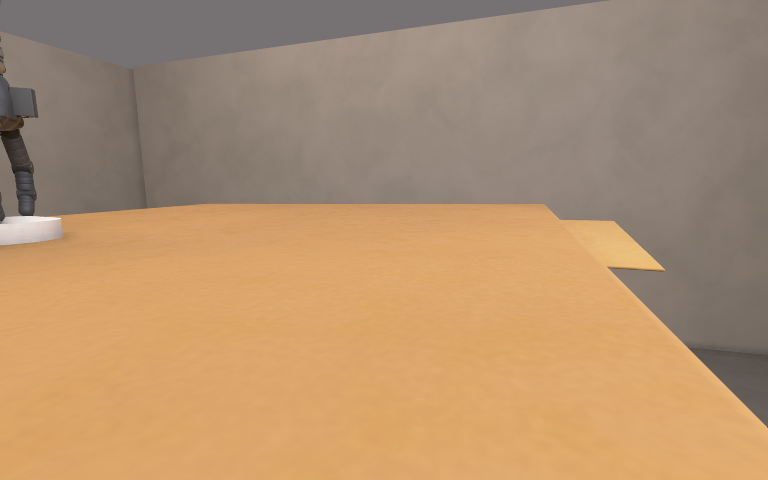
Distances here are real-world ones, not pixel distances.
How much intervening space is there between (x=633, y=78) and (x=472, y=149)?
0.772m

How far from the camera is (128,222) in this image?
66.6cm

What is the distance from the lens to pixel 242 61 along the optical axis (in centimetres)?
246.0

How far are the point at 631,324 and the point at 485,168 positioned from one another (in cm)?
202.8

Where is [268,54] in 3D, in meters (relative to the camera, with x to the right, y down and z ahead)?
(-0.684, -1.098, 2.400)

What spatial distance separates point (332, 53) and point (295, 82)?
27.8 cm

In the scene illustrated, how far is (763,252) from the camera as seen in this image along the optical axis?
70.32 inches

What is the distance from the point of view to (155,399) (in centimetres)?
11.3

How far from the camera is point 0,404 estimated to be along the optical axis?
11.2 centimetres

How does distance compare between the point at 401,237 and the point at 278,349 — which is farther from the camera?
the point at 401,237

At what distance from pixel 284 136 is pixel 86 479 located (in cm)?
251.3

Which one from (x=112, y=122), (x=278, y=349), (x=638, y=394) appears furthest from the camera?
(x=112, y=122)

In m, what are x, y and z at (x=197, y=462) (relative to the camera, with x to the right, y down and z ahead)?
(-0.040, 0.048, 0.087)

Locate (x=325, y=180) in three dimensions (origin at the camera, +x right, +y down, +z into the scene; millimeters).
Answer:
(-346, -352, 2399)

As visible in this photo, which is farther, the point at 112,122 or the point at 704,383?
the point at 112,122

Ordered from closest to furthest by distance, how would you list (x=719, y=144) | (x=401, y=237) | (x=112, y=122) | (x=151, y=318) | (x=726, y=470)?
1. (x=726, y=470)
2. (x=151, y=318)
3. (x=401, y=237)
4. (x=719, y=144)
5. (x=112, y=122)

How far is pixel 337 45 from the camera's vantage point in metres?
2.260

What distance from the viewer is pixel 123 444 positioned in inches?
3.69

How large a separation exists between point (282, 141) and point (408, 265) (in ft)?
7.668

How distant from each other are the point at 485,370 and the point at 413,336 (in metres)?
0.035

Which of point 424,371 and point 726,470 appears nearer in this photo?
point 726,470

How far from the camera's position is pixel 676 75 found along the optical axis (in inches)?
70.66

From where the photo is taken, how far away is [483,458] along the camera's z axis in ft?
0.285
